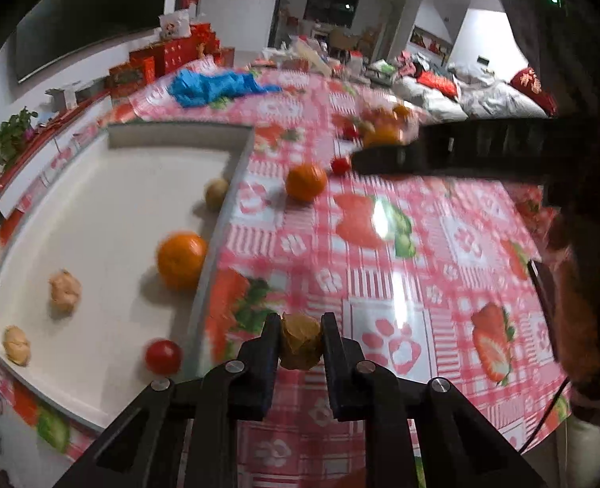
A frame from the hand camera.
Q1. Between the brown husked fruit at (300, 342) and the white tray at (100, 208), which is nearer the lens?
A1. the brown husked fruit

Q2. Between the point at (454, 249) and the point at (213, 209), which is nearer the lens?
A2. the point at (213, 209)

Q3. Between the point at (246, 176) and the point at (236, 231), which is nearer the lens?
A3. the point at (236, 231)

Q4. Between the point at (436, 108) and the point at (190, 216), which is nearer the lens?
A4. the point at (190, 216)

